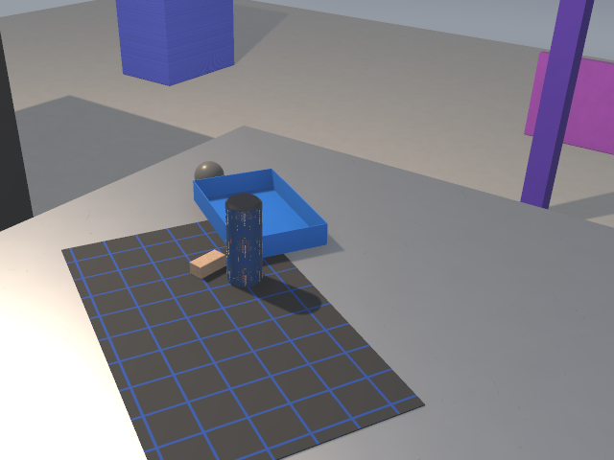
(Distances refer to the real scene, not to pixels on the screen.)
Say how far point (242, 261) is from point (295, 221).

231 millimetres

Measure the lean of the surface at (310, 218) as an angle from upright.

1°

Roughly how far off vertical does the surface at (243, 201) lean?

90°

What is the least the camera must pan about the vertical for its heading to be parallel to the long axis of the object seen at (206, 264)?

39°

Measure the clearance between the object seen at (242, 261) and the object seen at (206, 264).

21 millimetres

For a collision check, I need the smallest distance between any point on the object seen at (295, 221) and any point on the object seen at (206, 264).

21 millimetres

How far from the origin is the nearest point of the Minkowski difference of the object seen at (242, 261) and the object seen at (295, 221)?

22 millimetres

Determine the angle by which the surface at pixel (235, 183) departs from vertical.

0°

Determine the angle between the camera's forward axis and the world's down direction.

61°

